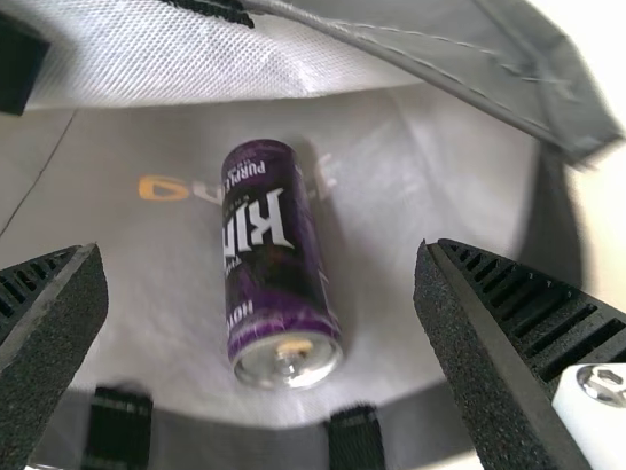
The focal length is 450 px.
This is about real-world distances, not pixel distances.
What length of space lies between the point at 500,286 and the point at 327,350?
142mm

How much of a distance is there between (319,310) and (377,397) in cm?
6.5

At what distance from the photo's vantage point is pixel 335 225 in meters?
0.303

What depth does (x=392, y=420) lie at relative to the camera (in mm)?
230

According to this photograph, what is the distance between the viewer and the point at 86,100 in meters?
0.129

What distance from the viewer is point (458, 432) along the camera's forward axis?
19.8 cm

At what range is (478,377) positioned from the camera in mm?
80

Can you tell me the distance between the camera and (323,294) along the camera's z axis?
0.747ft

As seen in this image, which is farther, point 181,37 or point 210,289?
point 210,289

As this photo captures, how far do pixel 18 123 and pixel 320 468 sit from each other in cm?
33.6

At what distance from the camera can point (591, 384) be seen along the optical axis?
2.54 inches

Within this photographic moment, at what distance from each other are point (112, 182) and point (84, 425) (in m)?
0.199

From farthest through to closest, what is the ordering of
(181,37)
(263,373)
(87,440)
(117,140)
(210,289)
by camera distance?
(117,140) → (210,289) → (263,373) → (87,440) → (181,37)

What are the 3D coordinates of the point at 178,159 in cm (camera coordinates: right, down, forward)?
(-10.3, -5.8, 34.0)

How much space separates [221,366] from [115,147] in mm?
212

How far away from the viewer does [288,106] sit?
37.2 cm

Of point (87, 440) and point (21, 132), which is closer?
point (87, 440)

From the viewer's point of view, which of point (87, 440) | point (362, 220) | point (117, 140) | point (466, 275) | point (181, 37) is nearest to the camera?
point (466, 275)

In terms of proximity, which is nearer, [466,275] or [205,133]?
[466,275]

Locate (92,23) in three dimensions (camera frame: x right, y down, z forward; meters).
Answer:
(-0.060, -0.057, 0.117)

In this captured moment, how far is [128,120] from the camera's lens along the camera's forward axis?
37.1cm

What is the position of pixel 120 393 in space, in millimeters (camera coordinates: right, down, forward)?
(-82, 67, 188)

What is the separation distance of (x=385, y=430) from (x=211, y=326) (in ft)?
0.345
